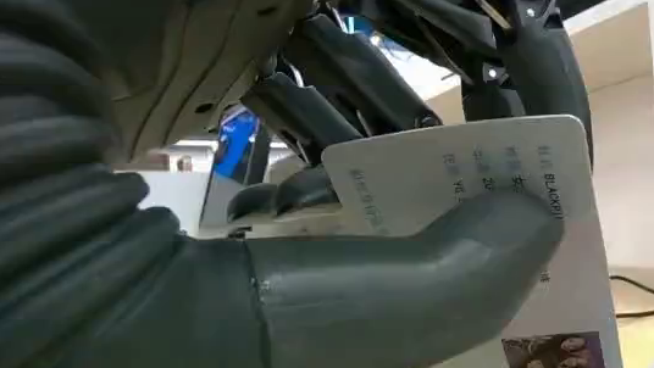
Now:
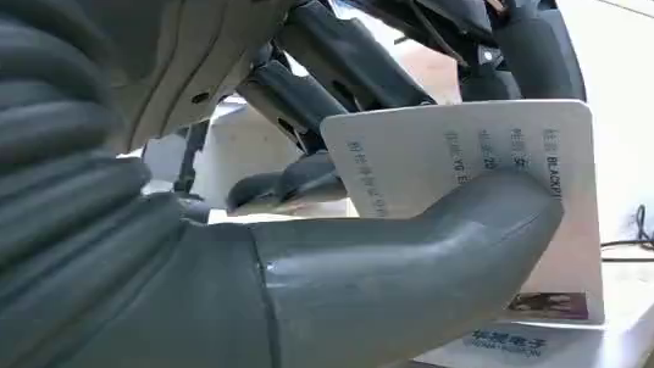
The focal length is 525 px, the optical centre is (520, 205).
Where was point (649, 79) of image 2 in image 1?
out of view
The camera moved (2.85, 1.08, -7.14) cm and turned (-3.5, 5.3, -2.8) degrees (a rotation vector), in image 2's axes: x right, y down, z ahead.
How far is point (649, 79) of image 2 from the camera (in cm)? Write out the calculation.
Match in image 1: out of view, so can't triangulate
Estimated depth ≈ 49.3 cm
